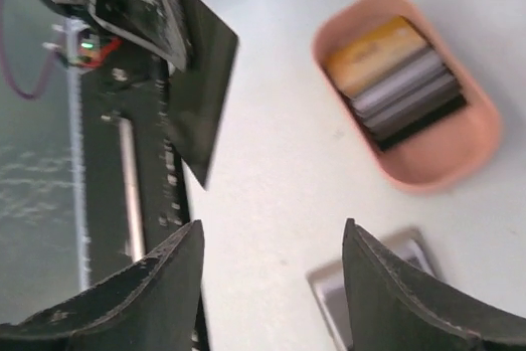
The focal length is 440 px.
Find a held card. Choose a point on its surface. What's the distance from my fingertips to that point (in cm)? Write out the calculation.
Where the fingertips would meet: at (271, 232), depth ~ 14.9 cm
Held card: at (206, 72), depth ~ 20.4 cm
Ahead = object depth - fingertip depth = 20.4 - 14.9 = 5.5 cm
Right of the fingertips ~ -3.1 cm
Down from the fingertips ~ -6.9 cm
Total distance = sqrt(ahead**2 + right**2 + down**2) = sqrt(5.5**2 + (-3.1)**2 + (-6.9)**2) = 9.4 cm
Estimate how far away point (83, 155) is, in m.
0.517
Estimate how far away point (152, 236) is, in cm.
46.0
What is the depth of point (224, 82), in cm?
19.3
